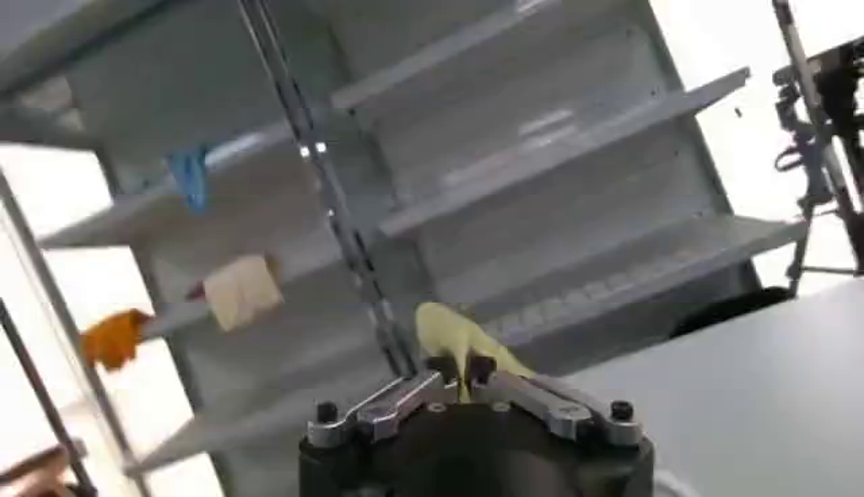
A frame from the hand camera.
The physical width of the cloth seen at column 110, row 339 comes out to 13 cm.
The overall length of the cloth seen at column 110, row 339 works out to 18 cm.
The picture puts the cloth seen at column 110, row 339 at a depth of 120 cm.
